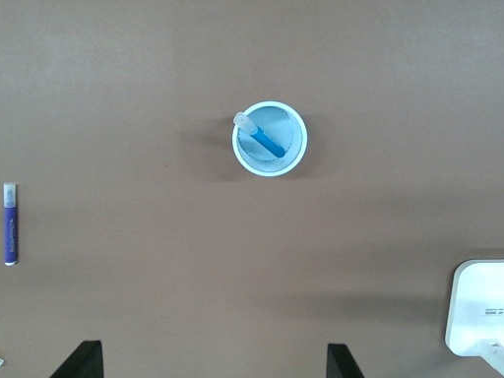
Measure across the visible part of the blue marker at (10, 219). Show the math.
Actual size ≈ 13.1 cm
Edge pixels: (10, 183), (11, 265)
Apparent size = √((11 - 10)² + (265 - 183)²) = 82 px
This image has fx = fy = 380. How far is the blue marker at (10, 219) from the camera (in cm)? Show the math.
Depth = focal length · actual size / apparent size = 380 · 13.1 / 82 = 60.7 cm
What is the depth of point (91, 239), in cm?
59.8
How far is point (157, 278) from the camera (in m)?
0.613
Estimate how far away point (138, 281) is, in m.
0.615
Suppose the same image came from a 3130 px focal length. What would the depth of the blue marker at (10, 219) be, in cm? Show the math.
Depth = focal length · actual size / apparent size = 3130 · 13.1 / 82 = 500.0 cm
